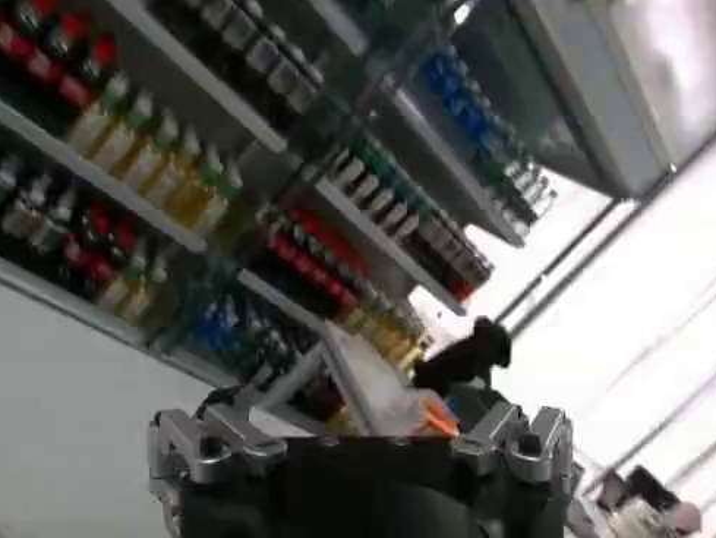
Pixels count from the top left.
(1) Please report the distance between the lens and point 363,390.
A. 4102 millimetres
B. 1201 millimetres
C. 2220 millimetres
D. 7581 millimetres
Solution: B
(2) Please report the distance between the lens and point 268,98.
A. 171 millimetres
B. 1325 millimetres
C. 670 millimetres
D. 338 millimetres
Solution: B
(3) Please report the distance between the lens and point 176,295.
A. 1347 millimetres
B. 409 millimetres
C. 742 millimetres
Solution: A
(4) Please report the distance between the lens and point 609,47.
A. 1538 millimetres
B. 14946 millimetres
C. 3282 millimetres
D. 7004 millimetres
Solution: A
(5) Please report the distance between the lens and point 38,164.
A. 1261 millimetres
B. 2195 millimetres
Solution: A
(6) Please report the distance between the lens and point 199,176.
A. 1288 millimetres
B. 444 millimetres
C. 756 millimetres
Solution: A
